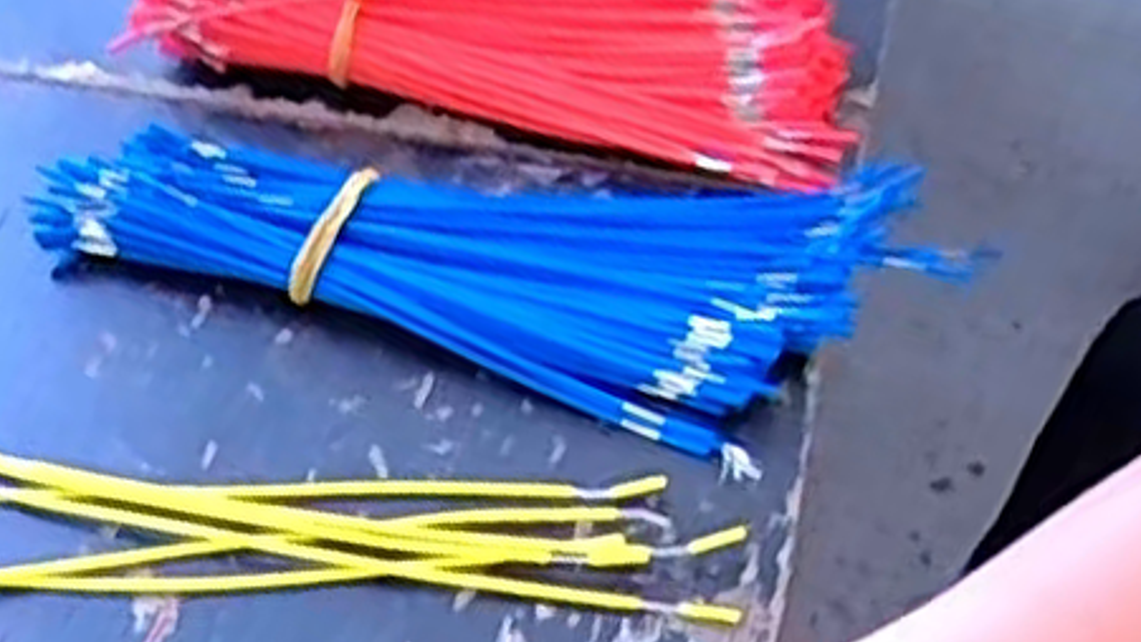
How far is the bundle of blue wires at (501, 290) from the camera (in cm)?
48.7
